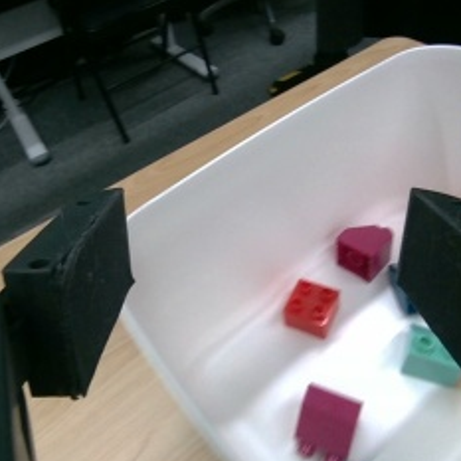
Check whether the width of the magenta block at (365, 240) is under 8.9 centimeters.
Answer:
Yes.
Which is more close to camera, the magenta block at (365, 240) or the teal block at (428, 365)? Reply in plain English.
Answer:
The teal block is closer to the camera.
